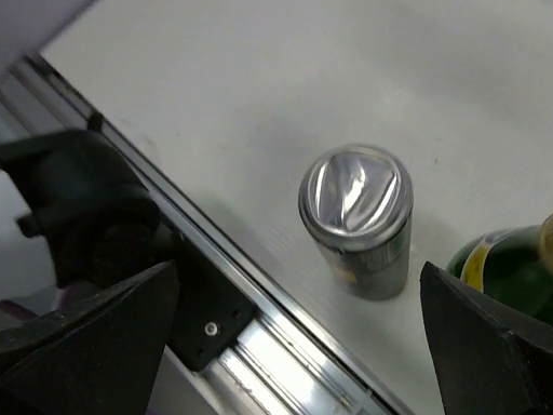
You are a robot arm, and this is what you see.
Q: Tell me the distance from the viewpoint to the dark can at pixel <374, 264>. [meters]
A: 0.219 m.
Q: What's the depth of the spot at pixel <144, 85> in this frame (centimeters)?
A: 44.6 cm.
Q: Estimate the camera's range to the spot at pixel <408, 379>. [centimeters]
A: 29.6 cm.
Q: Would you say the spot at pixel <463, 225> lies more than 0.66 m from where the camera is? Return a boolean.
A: False
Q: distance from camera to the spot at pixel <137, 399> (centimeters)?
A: 12.0 cm.
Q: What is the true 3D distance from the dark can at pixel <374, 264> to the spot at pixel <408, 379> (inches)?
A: 5.1 in.
